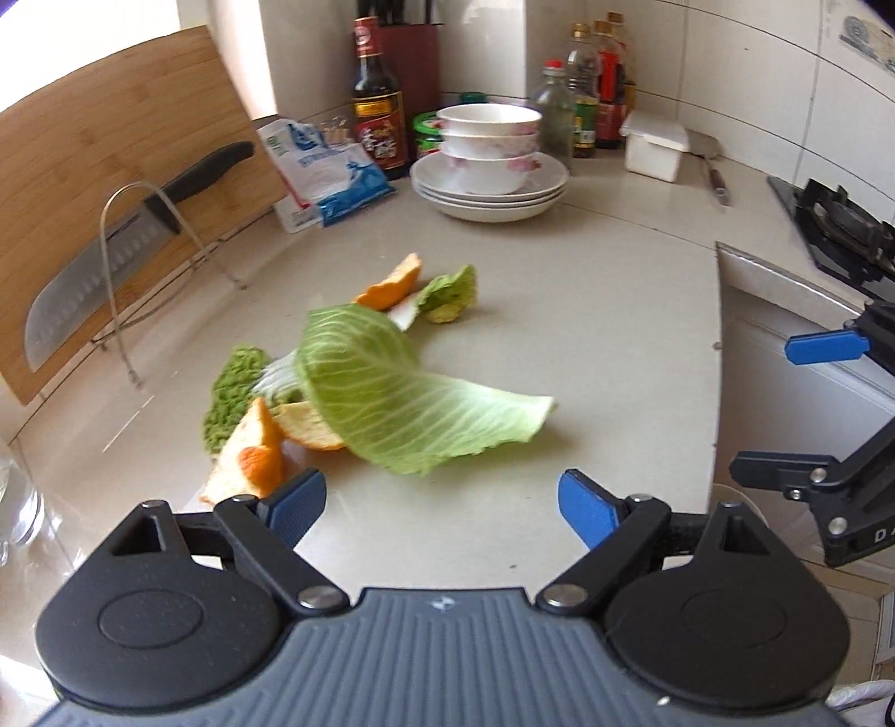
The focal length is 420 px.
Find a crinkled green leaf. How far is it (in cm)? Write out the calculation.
Location: (402, 418)
Edge pixels: (299, 349), (493, 446)
Apparent size = sqrt((493 - 299)^2 + (446 - 349)^2) = 217 px
Actual size: about 12.1 cm
Distance from the camera = focal length * actual size / apparent size = 420 * 12.1 / 217 = 23.4 cm
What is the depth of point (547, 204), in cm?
40.9
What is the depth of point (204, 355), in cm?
31.8
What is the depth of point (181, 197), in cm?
30.3
